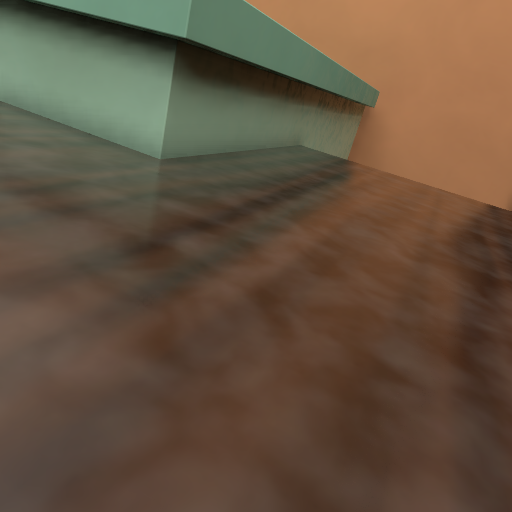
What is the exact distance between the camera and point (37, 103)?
0.523 m

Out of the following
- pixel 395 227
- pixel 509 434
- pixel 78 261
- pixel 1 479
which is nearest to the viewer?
pixel 1 479

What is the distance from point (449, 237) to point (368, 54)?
4.386 ft

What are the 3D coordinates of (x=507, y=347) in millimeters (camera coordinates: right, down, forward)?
(158, 57, 247)

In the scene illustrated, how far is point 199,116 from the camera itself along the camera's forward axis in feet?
1.676

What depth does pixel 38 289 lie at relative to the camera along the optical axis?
182 mm

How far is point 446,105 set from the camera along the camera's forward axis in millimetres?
1486

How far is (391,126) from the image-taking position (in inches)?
62.30

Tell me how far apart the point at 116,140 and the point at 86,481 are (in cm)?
44.8

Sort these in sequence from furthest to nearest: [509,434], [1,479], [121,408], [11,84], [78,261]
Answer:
[11,84] > [78,261] > [509,434] > [121,408] > [1,479]

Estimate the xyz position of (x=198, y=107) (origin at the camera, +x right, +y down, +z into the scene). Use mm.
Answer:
(-73, -189, 501)

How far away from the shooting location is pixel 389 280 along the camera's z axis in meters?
0.300

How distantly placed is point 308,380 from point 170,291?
0.281 ft

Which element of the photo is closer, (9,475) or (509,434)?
(9,475)

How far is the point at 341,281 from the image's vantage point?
10.86 inches

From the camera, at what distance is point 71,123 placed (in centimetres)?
50.9

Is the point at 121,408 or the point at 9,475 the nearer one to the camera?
the point at 9,475

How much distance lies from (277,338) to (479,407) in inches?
3.91

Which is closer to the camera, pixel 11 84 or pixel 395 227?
pixel 395 227

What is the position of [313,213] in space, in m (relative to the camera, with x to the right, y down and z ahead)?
(0.061, -0.045, 0.419)

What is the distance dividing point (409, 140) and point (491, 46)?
39.7 centimetres

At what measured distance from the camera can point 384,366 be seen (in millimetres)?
195

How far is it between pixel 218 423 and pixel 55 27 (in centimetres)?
53.0
